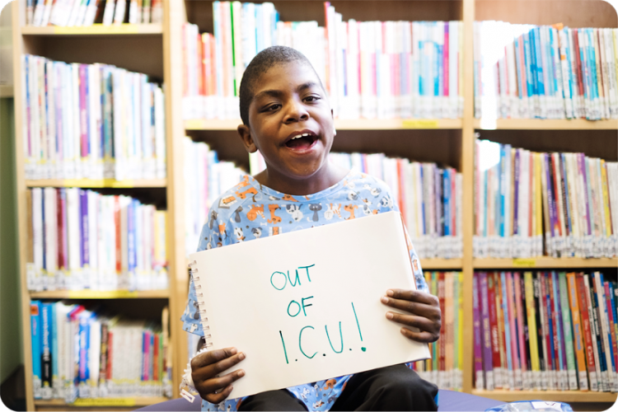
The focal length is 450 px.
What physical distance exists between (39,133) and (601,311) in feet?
7.06

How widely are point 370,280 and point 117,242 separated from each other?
3.72 ft

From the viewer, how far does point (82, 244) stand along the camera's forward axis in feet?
5.37

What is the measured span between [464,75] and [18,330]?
86.2 inches

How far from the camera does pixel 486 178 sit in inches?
63.2

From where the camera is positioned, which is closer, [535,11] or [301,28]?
[301,28]

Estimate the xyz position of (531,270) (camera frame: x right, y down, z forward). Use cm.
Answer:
(89, 26, 178)

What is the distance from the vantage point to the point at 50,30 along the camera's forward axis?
159 centimetres

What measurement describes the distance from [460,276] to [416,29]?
35.4 inches

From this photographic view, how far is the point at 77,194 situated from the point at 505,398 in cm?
174

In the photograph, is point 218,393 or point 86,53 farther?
point 86,53

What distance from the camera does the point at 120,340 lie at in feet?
5.51

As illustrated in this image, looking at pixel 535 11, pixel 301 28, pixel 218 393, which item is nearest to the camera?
pixel 218 393

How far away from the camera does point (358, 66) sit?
1580 mm

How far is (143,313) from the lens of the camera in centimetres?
199

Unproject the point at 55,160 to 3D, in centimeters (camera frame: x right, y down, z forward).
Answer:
(-92, -17, 162)

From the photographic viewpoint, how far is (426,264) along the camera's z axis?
1611mm

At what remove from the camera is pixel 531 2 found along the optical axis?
1.85 m

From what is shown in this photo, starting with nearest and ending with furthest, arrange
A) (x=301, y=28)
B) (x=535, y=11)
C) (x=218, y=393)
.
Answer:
1. (x=218, y=393)
2. (x=301, y=28)
3. (x=535, y=11)

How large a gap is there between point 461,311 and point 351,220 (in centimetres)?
98

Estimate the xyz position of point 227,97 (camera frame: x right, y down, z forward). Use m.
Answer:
(-0.29, -0.39, 1.59)

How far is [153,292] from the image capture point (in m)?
1.64

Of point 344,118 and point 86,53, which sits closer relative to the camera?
point 344,118
